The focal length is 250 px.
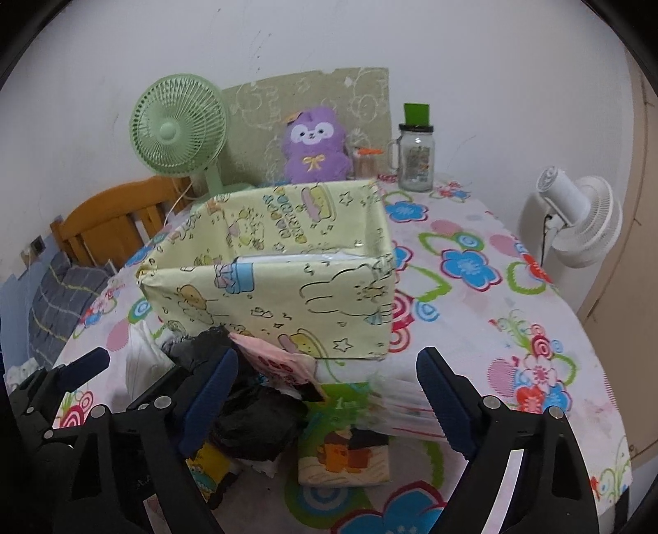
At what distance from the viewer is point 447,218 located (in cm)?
37.6

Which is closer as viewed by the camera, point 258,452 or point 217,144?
point 258,452

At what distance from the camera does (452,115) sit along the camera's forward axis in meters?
0.470

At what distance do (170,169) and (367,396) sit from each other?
1.651 ft

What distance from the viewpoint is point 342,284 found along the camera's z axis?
0.145 metres

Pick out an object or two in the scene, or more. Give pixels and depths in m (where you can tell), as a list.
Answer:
- green tissue pack (344, 444): 0.126 m
- pale yellow cartoon-print box (288, 288): 0.151 m
- purple plush toy (315, 146): 0.458 m
- pink packet (280, 364): 0.139 m
- white fan (576, 218)
- clear plastic packet (405, 411)

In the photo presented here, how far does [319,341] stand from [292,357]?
0.050m

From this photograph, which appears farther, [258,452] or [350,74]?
[350,74]

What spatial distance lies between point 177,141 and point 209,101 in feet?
0.301

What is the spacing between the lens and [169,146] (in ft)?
1.139

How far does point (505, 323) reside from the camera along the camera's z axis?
20.1 cm

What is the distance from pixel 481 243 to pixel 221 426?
365mm

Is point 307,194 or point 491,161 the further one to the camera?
point 491,161

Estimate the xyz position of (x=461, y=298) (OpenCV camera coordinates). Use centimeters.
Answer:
(13.9, 1.8, 23.6)

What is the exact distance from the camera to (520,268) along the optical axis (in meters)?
0.260

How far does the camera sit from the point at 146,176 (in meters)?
0.588

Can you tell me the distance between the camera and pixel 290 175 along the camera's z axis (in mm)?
487

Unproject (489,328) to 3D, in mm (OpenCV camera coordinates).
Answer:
(154, 44, 202)
